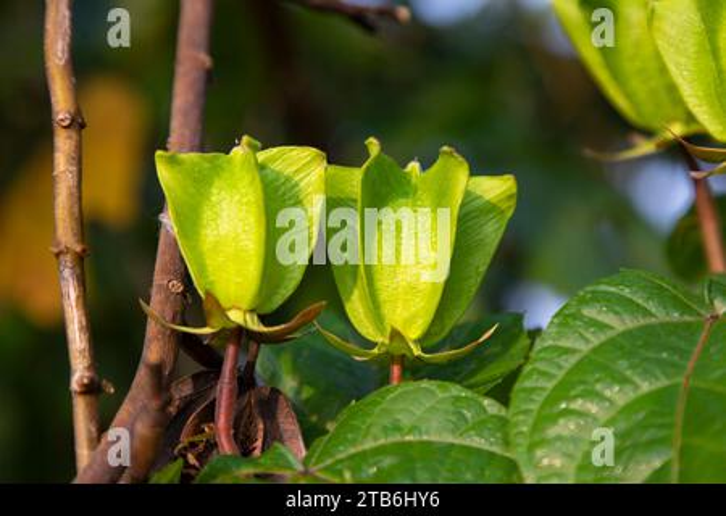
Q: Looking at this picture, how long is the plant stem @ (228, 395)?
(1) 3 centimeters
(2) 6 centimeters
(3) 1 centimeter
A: 1
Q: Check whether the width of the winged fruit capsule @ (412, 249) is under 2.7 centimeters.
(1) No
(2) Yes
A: 1
